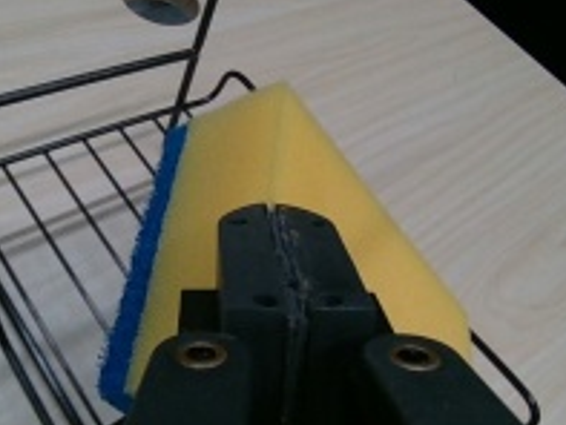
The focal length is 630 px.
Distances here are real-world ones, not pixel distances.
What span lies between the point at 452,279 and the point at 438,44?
206 mm

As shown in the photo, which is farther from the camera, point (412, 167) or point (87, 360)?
point (412, 167)

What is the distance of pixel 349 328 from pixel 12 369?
0.17 meters

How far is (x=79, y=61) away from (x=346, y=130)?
0.15 metres

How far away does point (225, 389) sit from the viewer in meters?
0.07

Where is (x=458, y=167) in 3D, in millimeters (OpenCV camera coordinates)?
(103, -26, 385)

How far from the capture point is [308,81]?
1.263 ft

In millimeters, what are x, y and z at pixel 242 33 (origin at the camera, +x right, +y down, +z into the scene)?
(-26, -112, 392)

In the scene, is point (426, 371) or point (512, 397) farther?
point (512, 397)

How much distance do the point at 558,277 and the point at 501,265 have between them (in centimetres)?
3.7

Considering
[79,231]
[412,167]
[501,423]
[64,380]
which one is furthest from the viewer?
[412,167]

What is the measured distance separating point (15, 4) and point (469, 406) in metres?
0.35

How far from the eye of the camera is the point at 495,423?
0.06 meters

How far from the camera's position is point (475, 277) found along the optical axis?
335 mm

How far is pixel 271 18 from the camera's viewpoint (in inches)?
16.19

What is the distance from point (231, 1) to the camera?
40.7cm

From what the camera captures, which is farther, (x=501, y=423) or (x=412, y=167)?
(x=412, y=167)

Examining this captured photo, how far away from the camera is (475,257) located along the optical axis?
344 mm

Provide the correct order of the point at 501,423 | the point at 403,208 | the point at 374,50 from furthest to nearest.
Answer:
the point at 374,50 → the point at 403,208 → the point at 501,423

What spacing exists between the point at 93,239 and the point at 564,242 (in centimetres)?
26.8

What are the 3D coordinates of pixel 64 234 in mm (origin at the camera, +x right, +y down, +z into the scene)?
(-95, 9, 264)

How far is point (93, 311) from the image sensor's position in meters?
0.25

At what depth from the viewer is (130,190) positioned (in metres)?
0.29
